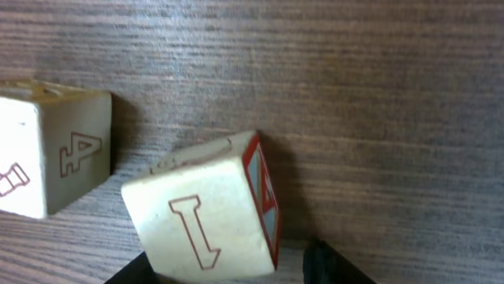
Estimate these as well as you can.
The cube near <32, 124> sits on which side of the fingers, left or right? Left.
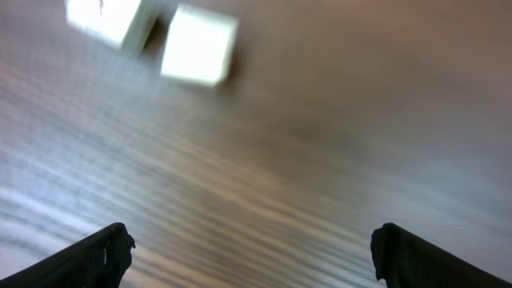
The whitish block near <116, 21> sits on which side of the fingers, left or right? Left.
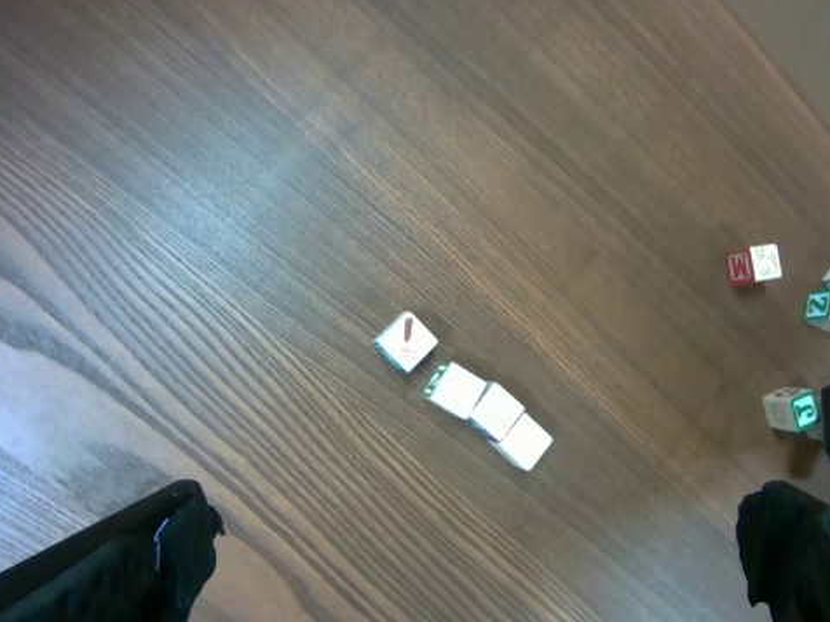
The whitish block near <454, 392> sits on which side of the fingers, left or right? Left.
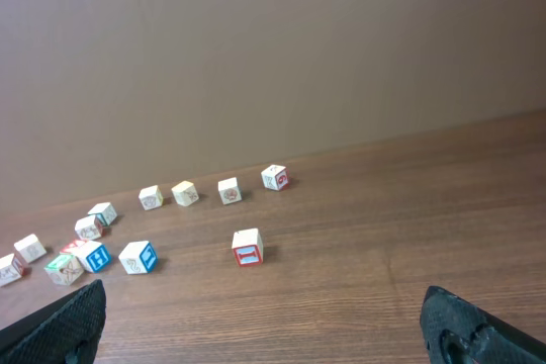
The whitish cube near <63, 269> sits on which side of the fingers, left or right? Left.
